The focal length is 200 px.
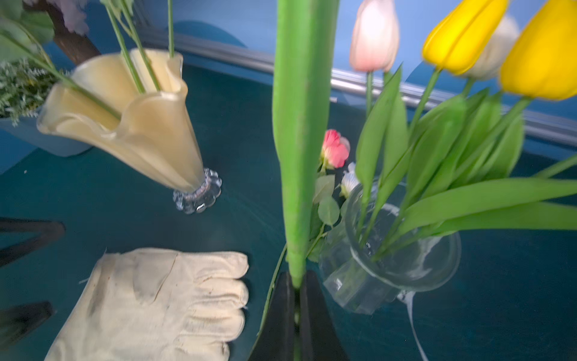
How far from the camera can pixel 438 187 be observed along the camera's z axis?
0.526 ft

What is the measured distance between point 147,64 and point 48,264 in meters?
0.362

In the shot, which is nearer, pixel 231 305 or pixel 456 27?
pixel 456 27

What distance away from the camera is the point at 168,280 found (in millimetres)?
316

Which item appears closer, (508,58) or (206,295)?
(508,58)

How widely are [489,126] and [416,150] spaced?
1.75 inches

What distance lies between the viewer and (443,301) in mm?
299

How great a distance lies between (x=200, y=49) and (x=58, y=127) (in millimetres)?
481

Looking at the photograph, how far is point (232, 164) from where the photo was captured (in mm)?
444

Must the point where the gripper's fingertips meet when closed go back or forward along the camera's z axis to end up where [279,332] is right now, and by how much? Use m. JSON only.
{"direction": "back", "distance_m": 0.031}

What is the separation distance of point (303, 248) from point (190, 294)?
30.0 cm

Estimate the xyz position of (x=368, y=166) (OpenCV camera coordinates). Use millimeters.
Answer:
(73, -3, 185)

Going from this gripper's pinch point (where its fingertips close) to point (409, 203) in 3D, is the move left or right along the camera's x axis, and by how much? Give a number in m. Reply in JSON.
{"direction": "right", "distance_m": 0.109}

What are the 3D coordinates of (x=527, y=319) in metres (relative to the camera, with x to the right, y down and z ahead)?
(0.338, 0.197, 0.285)

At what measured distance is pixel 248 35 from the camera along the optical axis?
1.766ft

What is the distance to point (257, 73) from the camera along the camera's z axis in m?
0.595

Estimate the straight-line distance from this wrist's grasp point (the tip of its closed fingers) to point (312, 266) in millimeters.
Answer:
255

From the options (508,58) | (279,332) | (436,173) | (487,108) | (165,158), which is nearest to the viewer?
(279,332)

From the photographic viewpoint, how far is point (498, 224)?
0.459ft

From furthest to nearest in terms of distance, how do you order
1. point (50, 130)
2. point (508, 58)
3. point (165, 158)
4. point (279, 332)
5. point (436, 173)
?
point (165, 158) → point (50, 130) → point (436, 173) → point (508, 58) → point (279, 332)

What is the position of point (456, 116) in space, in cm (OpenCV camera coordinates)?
(11.2, -3.3, 13.4)

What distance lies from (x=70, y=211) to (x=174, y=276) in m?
0.265

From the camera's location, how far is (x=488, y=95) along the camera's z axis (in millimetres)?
136

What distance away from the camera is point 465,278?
1.031 feet

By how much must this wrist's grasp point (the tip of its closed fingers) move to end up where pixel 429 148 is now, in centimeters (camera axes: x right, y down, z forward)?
(10.7, -6.6, 6.0)

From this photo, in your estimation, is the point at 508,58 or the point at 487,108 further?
the point at 487,108

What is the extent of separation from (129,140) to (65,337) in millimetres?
284
